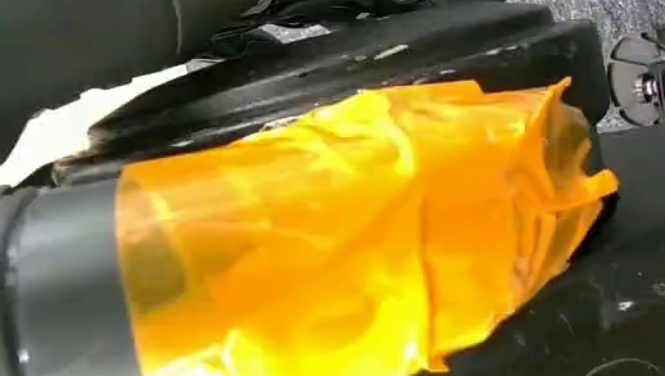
What depth does the camera see the point at 651,299 at, in cm? Answer in a sentence.
The scene depth at the point at 651,299 is 8.8 cm.
Say the depth of the point at 247,93. I need it in cm. Answer in a sentence.
The scene depth at the point at 247,93 is 7.7 cm.
depth from camera for the point at 516,42
I need it in cm. Answer in a sentence.
The scene depth at the point at 516,42 is 8.3 cm.
In this image, which is closer: the point at 303,72 or the point at 664,22? Answer in a sentence.
Checking the point at 303,72 against the point at 664,22, the one with less depth is the point at 303,72.
Depth reading at the point at 579,279, in cm? Answer in a sentence.
From the viewpoint of this photo, the point at 579,279 is 8.6 cm away.
please estimate depth for the point at 301,94
I need it in cm. Answer in a sentence.
The range from the camera to the point at 301,94 is 7.6 cm.
